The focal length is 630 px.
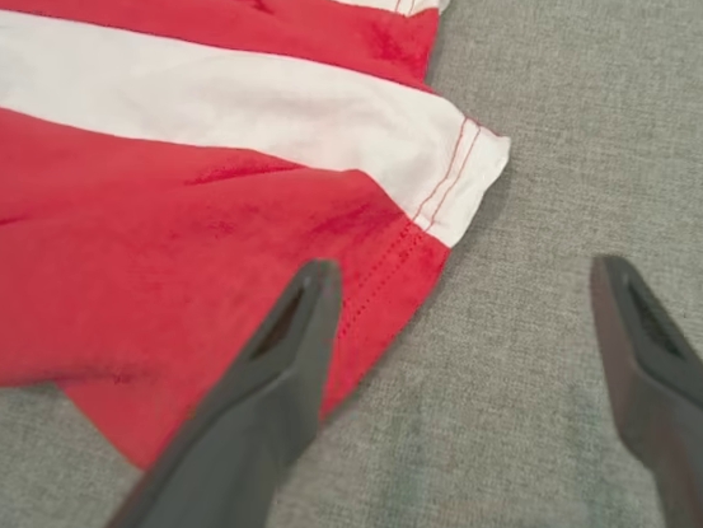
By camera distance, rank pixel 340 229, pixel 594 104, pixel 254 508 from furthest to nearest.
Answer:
pixel 594 104 > pixel 340 229 > pixel 254 508

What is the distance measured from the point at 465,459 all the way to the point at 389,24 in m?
0.146

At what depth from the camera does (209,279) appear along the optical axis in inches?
7.00

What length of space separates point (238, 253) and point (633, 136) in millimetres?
132

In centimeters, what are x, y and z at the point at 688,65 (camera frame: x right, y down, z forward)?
(11.9, -7.0, 20.5)

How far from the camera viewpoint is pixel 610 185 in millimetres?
193

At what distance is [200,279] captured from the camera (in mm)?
178

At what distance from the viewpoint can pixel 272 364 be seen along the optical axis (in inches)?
3.38

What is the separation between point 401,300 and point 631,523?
0.086 m

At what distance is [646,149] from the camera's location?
19.5cm

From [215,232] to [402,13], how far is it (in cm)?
10.5

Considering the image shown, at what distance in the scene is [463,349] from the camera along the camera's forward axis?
18.4 centimetres

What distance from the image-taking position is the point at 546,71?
21.3 centimetres

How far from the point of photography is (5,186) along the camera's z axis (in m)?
0.192

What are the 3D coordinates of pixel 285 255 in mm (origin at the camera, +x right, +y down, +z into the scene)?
(-18, -3, 180)

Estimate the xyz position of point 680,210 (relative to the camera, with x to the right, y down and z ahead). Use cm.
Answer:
(10.4, -1.6, 18.6)

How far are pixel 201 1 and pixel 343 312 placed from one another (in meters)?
0.116

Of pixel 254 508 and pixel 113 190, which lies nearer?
pixel 254 508

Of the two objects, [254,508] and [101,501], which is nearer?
[254,508]

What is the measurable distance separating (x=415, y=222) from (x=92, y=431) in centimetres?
11.5

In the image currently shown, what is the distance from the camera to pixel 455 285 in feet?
0.628

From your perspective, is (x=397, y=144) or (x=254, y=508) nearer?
(x=254, y=508)

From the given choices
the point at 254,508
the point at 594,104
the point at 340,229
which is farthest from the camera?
the point at 594,104
